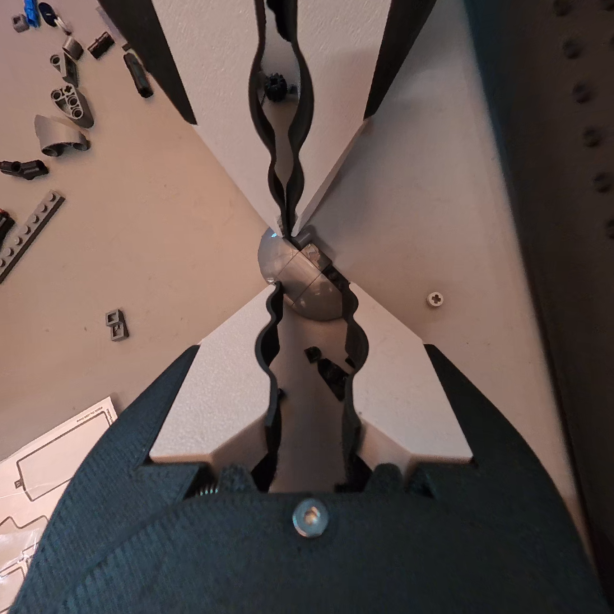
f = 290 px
Which lies at a shorter distance from the camera: the surface at (609, 540) or the surface at (10, 451)?

surface at (609, 540)

Where along the depth axis is the surface at (30, 426), counting from the camera? [cm] Leave out the unit.

16.7

Estimate depth: the surface at (362, 232). [cm] Leave out the unit.

16.1

